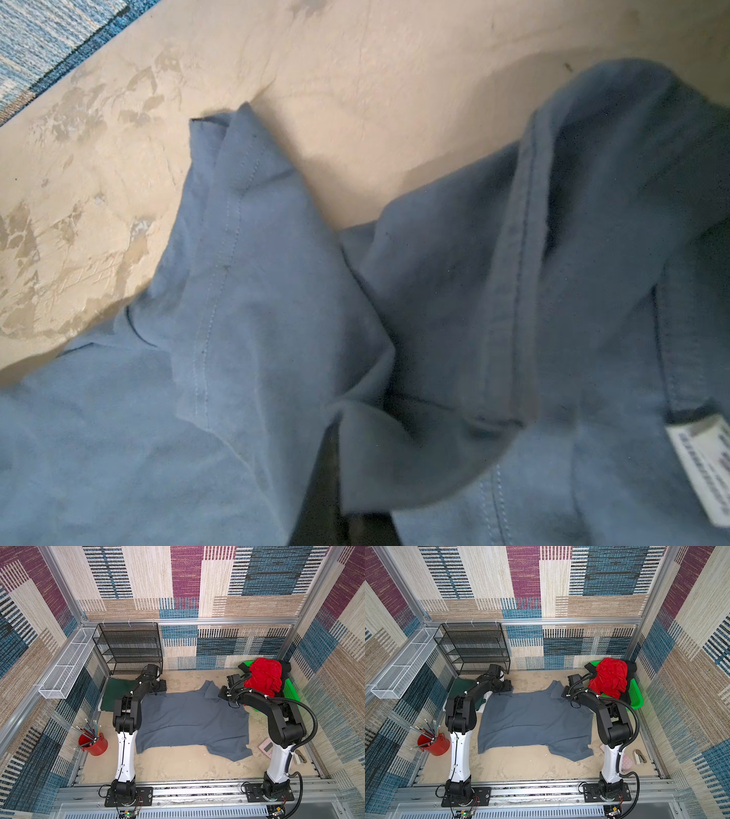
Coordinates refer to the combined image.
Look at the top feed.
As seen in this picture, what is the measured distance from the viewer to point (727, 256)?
11.3cm

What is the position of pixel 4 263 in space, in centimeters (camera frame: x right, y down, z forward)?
(-29.2, -0.8, 25.3)

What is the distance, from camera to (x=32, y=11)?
227mm

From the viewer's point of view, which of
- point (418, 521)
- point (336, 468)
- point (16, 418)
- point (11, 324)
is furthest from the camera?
point (11, 324)

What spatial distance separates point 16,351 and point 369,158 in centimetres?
29.8

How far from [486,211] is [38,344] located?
308 millimetres

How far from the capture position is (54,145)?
243 millimetres

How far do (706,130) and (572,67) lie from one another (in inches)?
1.91

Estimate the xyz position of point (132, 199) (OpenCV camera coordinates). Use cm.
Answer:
(-15.3, -4.5, 21.0)

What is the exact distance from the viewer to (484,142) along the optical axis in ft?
0.472

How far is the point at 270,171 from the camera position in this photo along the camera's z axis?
16.7 centimetres

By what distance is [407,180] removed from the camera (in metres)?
0.153

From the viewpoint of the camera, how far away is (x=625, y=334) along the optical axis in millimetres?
122

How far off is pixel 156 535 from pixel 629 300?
0.244 m

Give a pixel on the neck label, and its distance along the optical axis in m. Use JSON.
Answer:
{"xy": [725, 472], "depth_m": 0.107}

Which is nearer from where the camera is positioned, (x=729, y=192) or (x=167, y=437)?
(x=729, y=192)

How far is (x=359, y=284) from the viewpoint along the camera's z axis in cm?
14.8

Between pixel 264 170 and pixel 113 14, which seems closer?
pixel 264 170
